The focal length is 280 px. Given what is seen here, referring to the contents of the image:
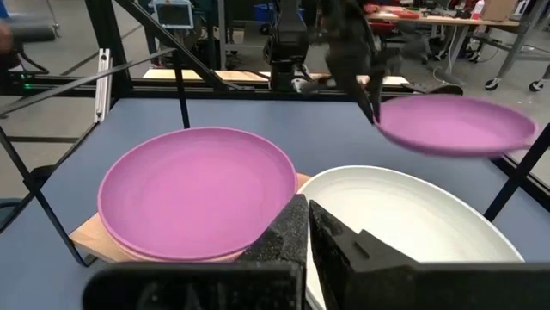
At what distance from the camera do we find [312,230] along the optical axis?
90mm

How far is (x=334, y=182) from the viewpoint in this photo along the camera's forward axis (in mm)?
286

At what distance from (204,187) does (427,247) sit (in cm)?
22.8

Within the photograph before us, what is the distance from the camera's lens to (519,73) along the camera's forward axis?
342.9 cm

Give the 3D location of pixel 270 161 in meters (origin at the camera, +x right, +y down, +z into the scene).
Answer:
(-0.008, 0.006, 0.321)

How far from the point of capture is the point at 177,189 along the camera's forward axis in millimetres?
292

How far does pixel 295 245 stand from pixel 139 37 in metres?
4.414

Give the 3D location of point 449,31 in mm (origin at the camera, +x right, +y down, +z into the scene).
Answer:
(2074, -1511, 3345)

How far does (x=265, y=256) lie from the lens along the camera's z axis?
0.061 meters

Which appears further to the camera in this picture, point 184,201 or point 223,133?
point 223,133

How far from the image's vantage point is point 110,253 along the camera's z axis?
25.6 centimetres

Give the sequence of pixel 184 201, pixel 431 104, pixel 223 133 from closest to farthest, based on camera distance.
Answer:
pixel 184 201, pixel 223 133, pixel 431 104

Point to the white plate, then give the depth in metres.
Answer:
(404, 211), 0.291 metres

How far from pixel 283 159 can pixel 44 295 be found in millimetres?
268

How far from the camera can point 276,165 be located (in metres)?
0.313

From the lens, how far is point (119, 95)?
598mm

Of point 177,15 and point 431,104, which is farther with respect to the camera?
point 177,15

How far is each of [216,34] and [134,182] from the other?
2680mm
